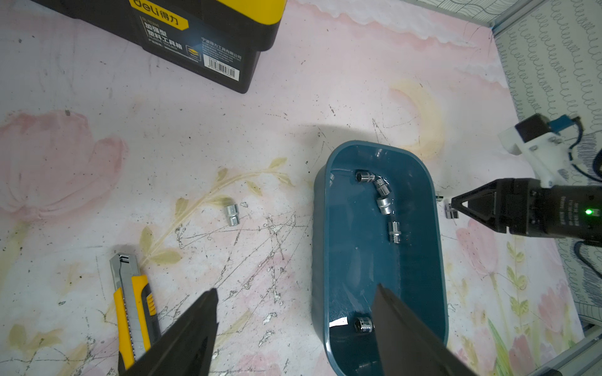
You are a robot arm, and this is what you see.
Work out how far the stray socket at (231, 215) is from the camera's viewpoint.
Roughly 9.7 inches
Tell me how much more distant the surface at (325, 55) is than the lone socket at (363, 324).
Roughly 3.6 inches
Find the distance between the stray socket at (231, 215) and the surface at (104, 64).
Roughly 8.7 inches
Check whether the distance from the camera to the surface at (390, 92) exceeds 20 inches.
Nope
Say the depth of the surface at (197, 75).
Roughly 11.0 inches
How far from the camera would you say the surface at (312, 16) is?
Roughly 14.4 inches
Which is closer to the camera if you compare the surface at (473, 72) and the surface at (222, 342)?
The surface at (222, 342)
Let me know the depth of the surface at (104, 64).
Roughly 9.7 inches
